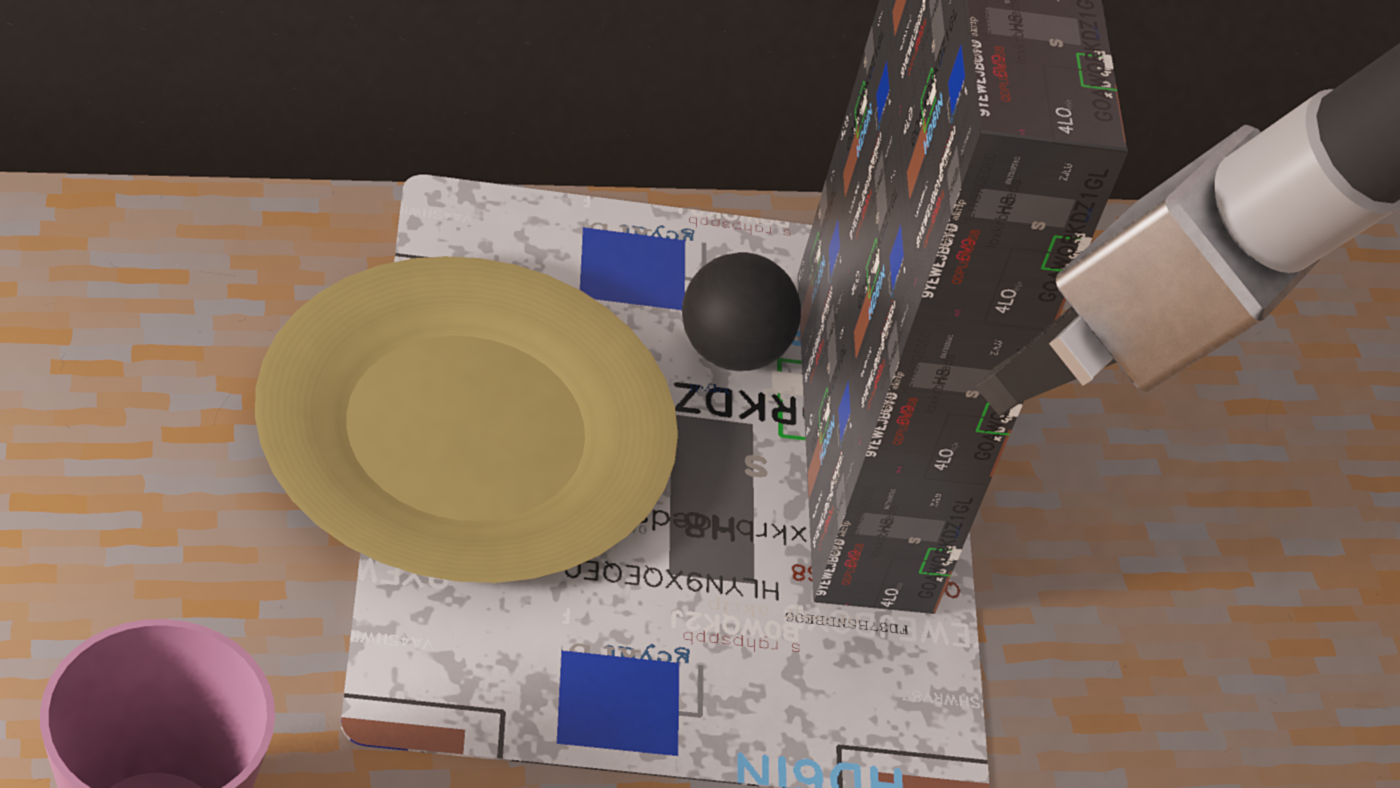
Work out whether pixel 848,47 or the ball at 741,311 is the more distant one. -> Pixel 848,47.
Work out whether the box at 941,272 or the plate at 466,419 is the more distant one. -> The plate.
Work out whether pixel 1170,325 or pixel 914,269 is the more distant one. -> Pixel 914,269.
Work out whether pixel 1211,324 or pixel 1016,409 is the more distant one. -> Pixel 1016,409.
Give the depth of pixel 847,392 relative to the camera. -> 113.2 cm.
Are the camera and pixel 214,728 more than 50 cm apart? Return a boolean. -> True
